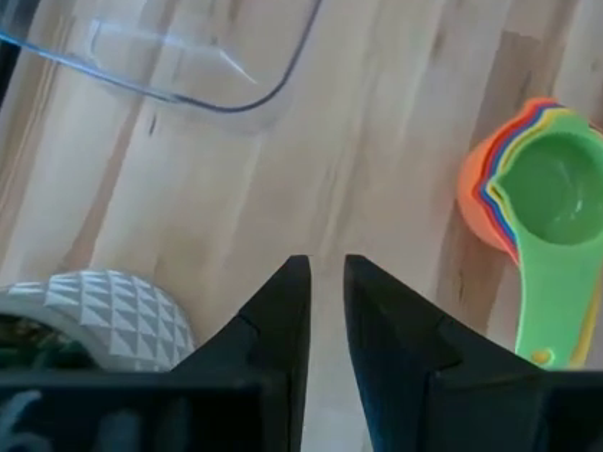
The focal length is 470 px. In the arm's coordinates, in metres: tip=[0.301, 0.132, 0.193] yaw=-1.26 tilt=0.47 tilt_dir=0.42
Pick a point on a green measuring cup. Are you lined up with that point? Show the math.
Green measuring cup: at (541, 183)
Going straight down, the gripper lands at: (321, 260)
Offset right in the picture: about 0.124 m
Offset up in the picture: about 0.044 m
Picture right, in the arm's axes = (cos(yaw), sin(yaw)) = (cos(-1.26), sin(-1.26)) = (0.306, -0.952)
Picture up, in the arm's axes = (-sin(yaw), cos(yaw)) = (0.952, 0.306)
Move = offset right * picture right + offset up * picture up = 0.124 * (0.306, -0.952) + 0.044 * (0.952, 0.306) = (0.080, -0.105) m
Target = tip + move = (0.301, 0.132) + (0.080, -0.105) = (0.381, 0.027) m
Distance to move = sqrt(0.080^2 + (-0.105)^2) = 0.132 m
Lined up (within 0.02 m)? 0.132 >= 0.02, so no
